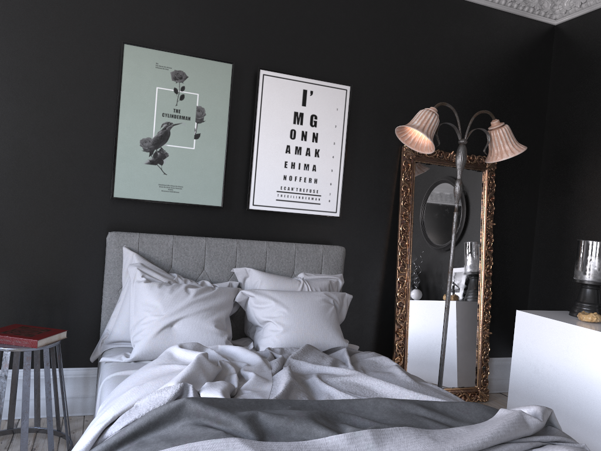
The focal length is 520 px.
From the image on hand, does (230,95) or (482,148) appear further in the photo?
(482,148)

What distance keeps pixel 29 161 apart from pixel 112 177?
1.73ft

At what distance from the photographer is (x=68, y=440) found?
3045 millimetres

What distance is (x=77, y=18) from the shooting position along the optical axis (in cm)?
349

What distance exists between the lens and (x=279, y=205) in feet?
13.2

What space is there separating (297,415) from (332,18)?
328 cm

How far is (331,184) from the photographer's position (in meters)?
4.18

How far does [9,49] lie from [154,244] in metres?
1.55

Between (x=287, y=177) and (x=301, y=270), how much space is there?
0.73 meters

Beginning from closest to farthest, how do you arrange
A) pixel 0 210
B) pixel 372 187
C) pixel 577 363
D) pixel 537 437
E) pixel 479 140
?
1. pixel 537 437
2. pixel 0 210
3. pixel 577 363
4. pixel 372 187
5. pixel 479 140

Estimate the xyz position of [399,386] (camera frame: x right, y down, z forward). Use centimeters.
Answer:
(48, 72, 251)

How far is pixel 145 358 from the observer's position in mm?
3011

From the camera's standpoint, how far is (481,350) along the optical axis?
463 cm

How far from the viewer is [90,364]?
3.66m

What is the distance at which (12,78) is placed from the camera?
11.1 feet

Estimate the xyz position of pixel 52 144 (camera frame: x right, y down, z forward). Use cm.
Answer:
(-166, -61, 349)

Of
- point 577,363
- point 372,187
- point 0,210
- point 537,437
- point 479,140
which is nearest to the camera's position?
point 537,437

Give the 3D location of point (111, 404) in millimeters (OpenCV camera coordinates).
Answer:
(-814, 724, 2237)

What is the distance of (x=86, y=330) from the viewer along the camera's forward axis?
3.63 meters

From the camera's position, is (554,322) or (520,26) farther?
(520,26)

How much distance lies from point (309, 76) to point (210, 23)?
2.75 ft

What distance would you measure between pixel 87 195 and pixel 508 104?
12.2 feet
